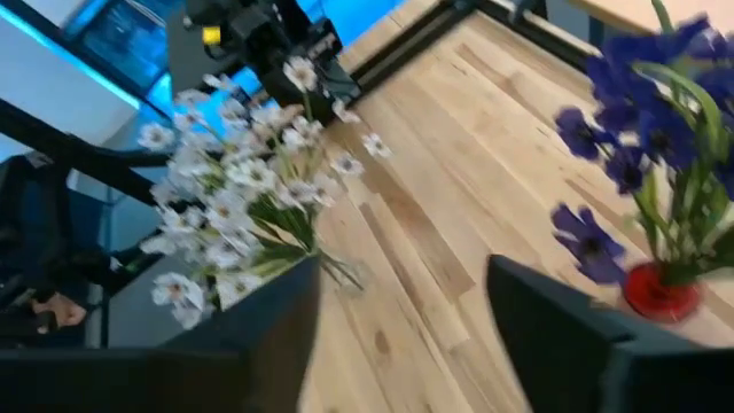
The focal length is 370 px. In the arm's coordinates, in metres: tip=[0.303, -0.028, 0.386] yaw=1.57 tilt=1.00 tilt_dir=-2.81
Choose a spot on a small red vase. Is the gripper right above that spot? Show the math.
Small red vase: pixel (663, 303)
Going straight down, the gripper lands at: (550, 395)
Gap right in the image ~ 0.115 m
Gap up in the image ~ 0.058 m
Image right, in the arm's axes = (cos(yaw), sin(yaw)) = (cos(1.57), sin(1.57)) = (0.001, 1.000)
Image up, in the arm's axes = (-sin(yaw), cos(yaw)) = (-1.000, 0.001)
Move = gap right * image right + gap up * image up = 0.115 * (0.001, 1.000) + 0.058 * (-1.000, 0.001) = (-0.058, 0.115) m
Goal = tip + move = (0.303, -0.028) + (-0.058, 0.115) = (0.245, 0.087) m
Distance to move = sqrt((-0.058)**2 + 0.115**2) = 0.129 m
Lined up (within 0.02 m)? 0.129 >= 0.02, so no
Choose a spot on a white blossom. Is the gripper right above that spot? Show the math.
White blossom: pixel (299, 70)
Going straight down, the gripper lands at: (550, 395)
Gap right in the image ~ -0.189 m
Gap up in the image ~ 0.362 m
Image right, in the arm's axes = (cos(yaw), sin(yaw)) = (cos(1.57), sin(1.57)) = (0.001, 1.000)
Image up, in the arm's axes = (-sin(yaw), cos(yaw)) = (-1.000, 0.001)
Move = gap right * image right + gap up * image up = -0.189 * (0.001, 1.000) + 0.362 * (-1.000, 0.001) = (-0.362, -0.189) m
Goal = tip + move = (0.303, -0.028) + (-0.362, -0.189) = (-0.059, -0.217) m
Distance to move = sqrt((-0.362)**2 + (-0.189)**2) = 0.408 m
Lined up (within 0.02 m)? 0.408 >= 0.02, so no
